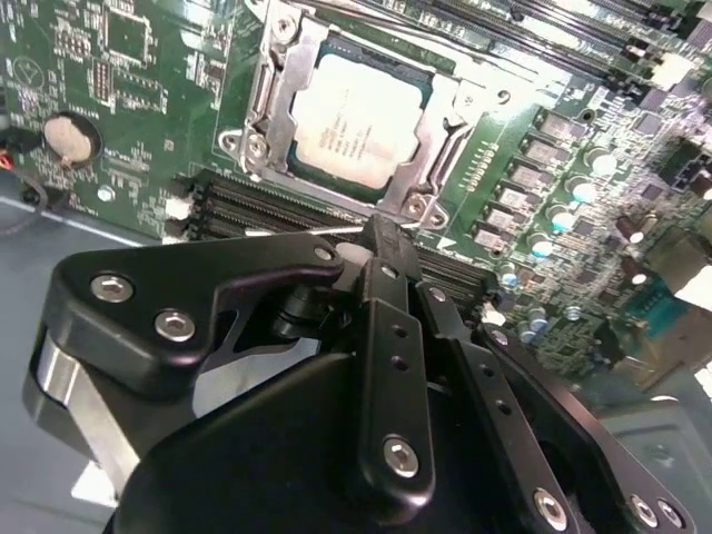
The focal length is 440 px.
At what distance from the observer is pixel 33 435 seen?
13.7 cm

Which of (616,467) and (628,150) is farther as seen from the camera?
(628,150)

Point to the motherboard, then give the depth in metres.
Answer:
(135,99), 0.180 metres

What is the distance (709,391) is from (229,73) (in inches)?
8.93

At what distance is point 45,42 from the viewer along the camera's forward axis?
171mm

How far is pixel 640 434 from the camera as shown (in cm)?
17.4

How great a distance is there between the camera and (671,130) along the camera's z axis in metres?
0.16

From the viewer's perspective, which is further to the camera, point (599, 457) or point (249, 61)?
point (249, 61)

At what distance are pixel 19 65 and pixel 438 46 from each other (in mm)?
168

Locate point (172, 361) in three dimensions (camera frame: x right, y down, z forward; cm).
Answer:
(-2.7, 1.4, 6.5)

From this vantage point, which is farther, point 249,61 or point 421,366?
point 249,61

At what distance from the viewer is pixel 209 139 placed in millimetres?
187

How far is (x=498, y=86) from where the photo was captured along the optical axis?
16.0 centimetres

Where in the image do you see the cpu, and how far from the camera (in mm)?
(353, 120), 167 mm

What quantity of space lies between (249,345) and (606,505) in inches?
3.07

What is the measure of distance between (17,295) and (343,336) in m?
0.15

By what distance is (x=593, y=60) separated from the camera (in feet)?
0.49

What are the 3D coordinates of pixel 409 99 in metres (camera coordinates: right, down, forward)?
(0.020, -0.060, 0.161)

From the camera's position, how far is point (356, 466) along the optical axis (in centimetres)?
6.0
